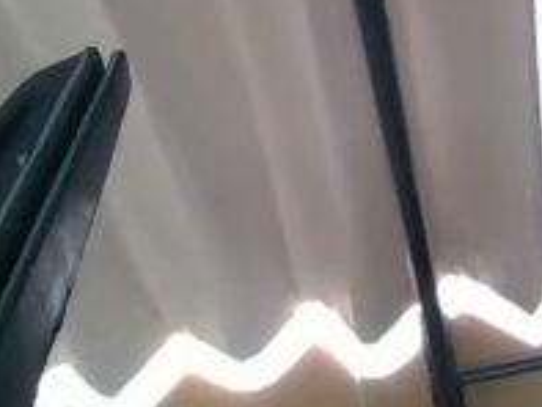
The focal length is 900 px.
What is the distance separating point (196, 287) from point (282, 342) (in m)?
0.166

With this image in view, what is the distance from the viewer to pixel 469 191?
109.5 centimetres

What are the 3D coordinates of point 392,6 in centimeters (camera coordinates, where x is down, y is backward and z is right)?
(-19.8, -88.5, 12.1)

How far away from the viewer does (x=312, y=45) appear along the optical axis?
910 mm

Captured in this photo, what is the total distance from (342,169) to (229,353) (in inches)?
13.13

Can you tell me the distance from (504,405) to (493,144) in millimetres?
339

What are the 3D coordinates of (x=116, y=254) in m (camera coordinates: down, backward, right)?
(0.059, -1.129, -0.184)

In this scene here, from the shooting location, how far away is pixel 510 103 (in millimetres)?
994

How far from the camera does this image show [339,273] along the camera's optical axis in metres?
1.199

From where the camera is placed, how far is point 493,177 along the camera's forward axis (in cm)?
108.3

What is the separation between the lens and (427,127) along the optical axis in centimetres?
101.1

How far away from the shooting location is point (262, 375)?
1.231m

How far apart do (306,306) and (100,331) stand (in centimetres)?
27.0

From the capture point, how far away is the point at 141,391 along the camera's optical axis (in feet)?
4.143

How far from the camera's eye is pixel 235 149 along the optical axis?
1.014 m

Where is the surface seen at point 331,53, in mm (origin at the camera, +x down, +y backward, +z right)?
(-155, -916, 62)
